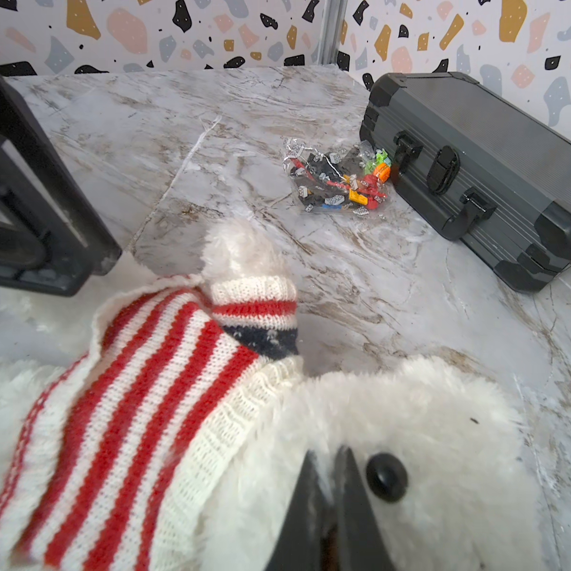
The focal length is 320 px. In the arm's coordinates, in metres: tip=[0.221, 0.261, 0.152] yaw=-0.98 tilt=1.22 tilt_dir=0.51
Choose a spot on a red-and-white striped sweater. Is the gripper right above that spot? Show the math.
Red-and-white striped sweater: pixel (134, 431)
Spot straight below the gripper: (279, 534)
Gap right in the picture ≈ -0.067 m
Gap up in the picture ≈ 0.018 m
Picture right, in the arm's axes = (cos(yaw), sin(yaw)) = (cos(-0.98), sin(-0.98)) = (0.557, -0.830)
Picture up, in the arm's axes = (-sin(yaw), cos(yaw)) = (0.830, 0.557)
Move = gap right × picture right + gap up × picture up = -0.067 × (0.557, -0.830) + 0.018 × (0.830, 0.557) = (-0.022, 0.066) m
Goal = tip + move = (0.221, 0.261) + (-0.022, 0.066) = (0.199, 0.327) m
Distance to move = √((-0.022)² + 0.066²) = 0.070 m
Lined up (within 0.02 m)? 0.070 ≥ 0.02, so no
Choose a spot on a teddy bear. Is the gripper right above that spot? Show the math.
Teddy bear: pixel (138, 458)
Spot straight below the gripper: (279, 534)
Gap right in the picture ≈ -0.063 m
Gap up in the picture ≈ 0.010 m
Picture right, in the arm's axes = (cos(yaw), sin(yaw)) = (cos(-0.98), sin(-0.98)) = (0.557, -0.830)
Picture up, in the arm's axes = (-sin(yaw), cos(yaw)) = (0.830, 0.557)
Move = gap right × picture right + gap up × picture up = -0.063 × (0.557, -0.830) + 0.010 × (0.830, 0.557) = (-0.027, 0.058) m
Goal = tip + move = (0.221, 0.261) + (-0.027, 0.058) = (0.194, 0.319) m
Distance to move = √((-0.027)² + 0.058²) = 0.064 m
Lined up (within 0.02 m)? 0.064 ≥ 0.02, so no
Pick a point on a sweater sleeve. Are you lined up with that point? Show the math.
Sweater sleeve: pixel (252, 302)
Spot straight below the gripper: (279, 534)
Gap right in the picture ≈ -0.030 m
Gap up in the picture ≈ 0.070 m
Picture right, in the arm's axes = (cos(yaw), sin(yaw)) = (cos(-0.98), sin(-0.98)) = (0.557, -0.830)
Picture up, in the arm's axes = (-sin(yaw), cos(yaw)) = (0.830, 0.557)
Move = gap right × picture right + gap up × picture up = -0.030 × (0.557, -0.830) + 0.070 × (0.830, 0.557) = (0.041, 0.064) m
Goal = tip + move = (0.221, 0.261) + (0.041, 0.064) = (0.262, 0.325) m
Distance to move = √(0.041² + 0.064²) = 0.076 m
Lined up (within 0.02 m)? 0.076 ≥ 0.02, so no
